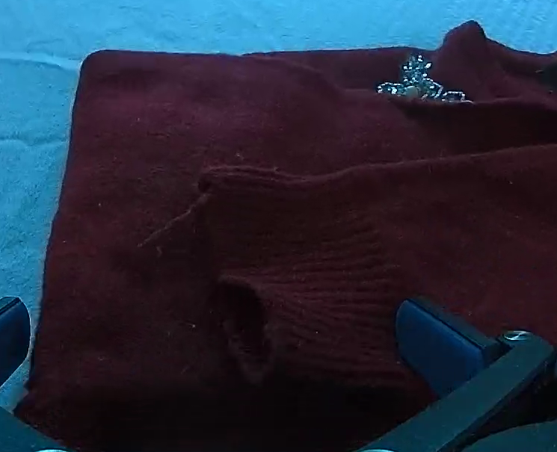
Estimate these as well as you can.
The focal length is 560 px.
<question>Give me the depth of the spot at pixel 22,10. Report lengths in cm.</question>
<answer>27.0 cm</answer>
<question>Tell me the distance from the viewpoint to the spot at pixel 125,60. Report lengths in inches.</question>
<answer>8.2 in</answer>
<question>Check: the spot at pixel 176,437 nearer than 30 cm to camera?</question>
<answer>yep</answer>
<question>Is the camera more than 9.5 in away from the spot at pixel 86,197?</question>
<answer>nope</answer>
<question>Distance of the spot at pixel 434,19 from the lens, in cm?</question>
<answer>31.6 cm</answer>
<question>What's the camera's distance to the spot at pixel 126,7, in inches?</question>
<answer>11.1 in</answer>
